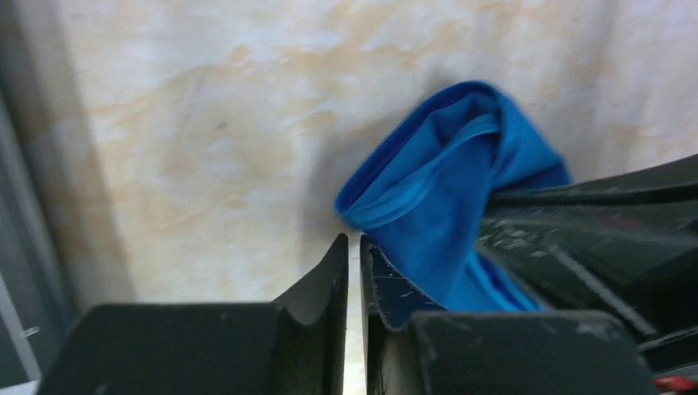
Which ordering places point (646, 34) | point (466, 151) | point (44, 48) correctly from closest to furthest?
1. point (44, 48)
2. point (466, 151)
3. point (646, 34)

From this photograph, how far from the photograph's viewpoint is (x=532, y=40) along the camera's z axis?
0.15 m

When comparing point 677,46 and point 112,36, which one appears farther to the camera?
point 677,46

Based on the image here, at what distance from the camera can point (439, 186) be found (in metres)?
0.15

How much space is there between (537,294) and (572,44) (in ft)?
0.37

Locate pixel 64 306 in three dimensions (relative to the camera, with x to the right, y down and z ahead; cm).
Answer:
(-9.1, 3.4, 11.0)

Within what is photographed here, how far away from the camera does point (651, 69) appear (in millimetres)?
180

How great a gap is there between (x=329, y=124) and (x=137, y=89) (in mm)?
65

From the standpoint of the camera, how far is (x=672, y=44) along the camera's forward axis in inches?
7.05

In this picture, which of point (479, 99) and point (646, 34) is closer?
point (479, 99)

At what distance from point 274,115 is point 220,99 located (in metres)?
0.02

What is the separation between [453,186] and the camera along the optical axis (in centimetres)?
14.6

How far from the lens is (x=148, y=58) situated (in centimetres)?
11.3

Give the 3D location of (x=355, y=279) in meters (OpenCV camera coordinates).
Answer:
(0.000, 0.023, 0.099)

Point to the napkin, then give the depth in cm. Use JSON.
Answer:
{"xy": [444, 206], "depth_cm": 14.7}

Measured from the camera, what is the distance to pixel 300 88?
0.13 metres

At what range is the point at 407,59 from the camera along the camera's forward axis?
0.14 m

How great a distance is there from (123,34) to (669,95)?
25.4 cm
